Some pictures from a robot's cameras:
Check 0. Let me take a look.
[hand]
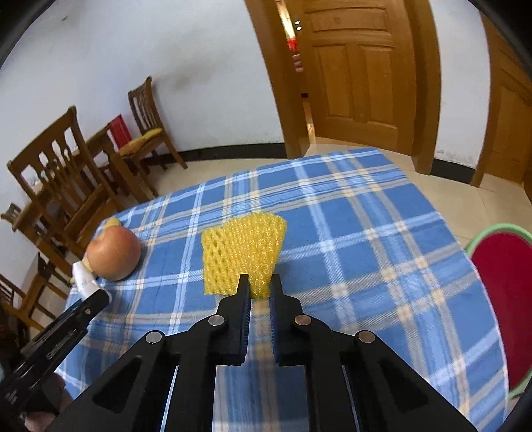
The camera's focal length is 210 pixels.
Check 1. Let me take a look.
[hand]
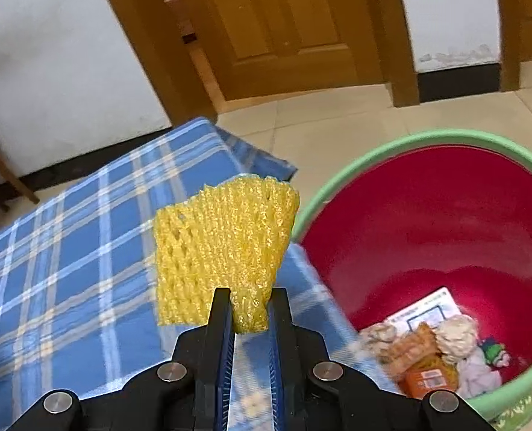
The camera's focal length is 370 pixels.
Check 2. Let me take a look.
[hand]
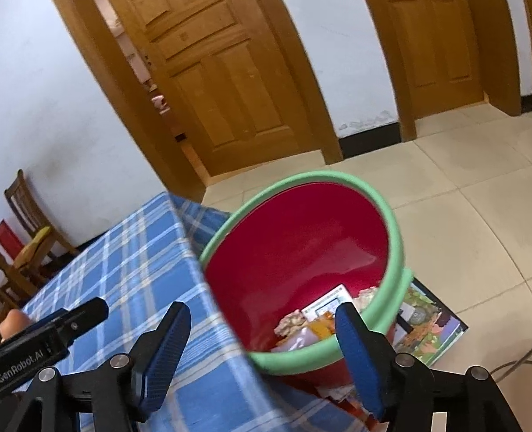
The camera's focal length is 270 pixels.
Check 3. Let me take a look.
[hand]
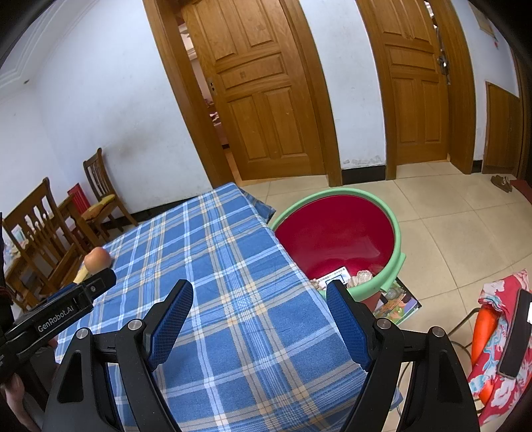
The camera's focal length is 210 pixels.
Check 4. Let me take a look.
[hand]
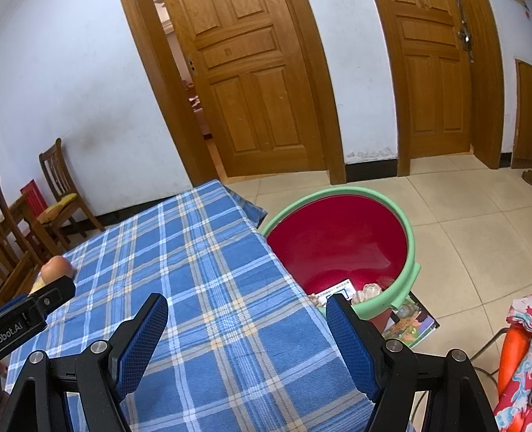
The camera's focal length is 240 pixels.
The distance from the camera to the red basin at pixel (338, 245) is 19.0 inches.
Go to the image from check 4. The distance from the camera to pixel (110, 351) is 2.4 inches.
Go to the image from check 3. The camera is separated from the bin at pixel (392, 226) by 11.5 inches.
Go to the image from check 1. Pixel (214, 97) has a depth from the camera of 70.0 inches.
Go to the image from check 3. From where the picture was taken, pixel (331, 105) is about 41.9 inches away.
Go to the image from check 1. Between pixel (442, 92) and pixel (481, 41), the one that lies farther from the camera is pixel (442, 92).
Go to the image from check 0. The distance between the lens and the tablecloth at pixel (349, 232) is 7.5 inches.
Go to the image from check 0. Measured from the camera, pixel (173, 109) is 54.2 inches away.
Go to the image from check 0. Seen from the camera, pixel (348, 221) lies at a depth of 7.9 inches.
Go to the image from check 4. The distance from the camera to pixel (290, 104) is 57.0 inches.
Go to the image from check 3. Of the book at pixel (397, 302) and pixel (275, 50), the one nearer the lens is the book at pixel (397, 302).
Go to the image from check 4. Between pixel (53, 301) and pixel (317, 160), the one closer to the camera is pixel (53, 301).
